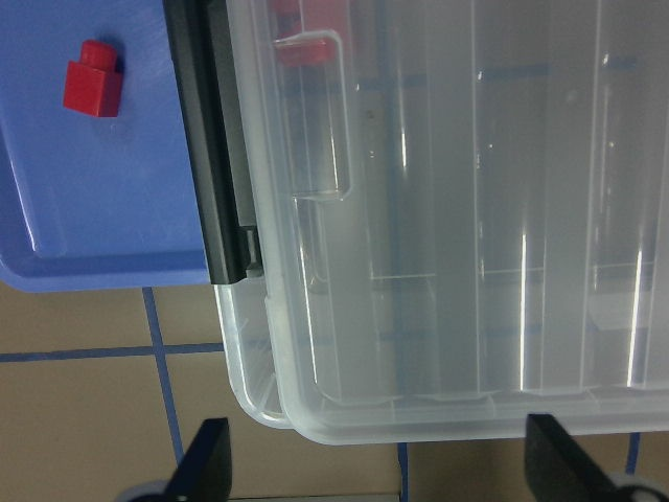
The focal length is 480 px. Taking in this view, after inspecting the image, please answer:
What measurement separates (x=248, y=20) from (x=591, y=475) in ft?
0.71

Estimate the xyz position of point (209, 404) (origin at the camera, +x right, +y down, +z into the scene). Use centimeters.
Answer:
(-13.2, 15.6, 50.0)

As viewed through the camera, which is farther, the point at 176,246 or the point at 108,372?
the point at 108,372

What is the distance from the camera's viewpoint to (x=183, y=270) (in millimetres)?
429

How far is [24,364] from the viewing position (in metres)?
0.49

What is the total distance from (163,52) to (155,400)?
0.34 m

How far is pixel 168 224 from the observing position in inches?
17.06

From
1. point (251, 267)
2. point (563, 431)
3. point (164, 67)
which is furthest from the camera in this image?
point (164, 67)

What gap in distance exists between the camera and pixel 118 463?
20.80 inches

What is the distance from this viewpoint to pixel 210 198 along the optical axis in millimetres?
246

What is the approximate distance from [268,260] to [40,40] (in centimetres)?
29.7

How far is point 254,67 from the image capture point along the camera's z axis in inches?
8.95

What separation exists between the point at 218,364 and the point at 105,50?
0.974 feet

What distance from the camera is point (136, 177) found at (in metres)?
0.42

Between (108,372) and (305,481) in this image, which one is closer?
(108,372)

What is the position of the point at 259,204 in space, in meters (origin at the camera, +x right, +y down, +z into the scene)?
(-0.039, -0.025, 0.246)

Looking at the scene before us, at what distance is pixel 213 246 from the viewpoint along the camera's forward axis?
10.00 inches
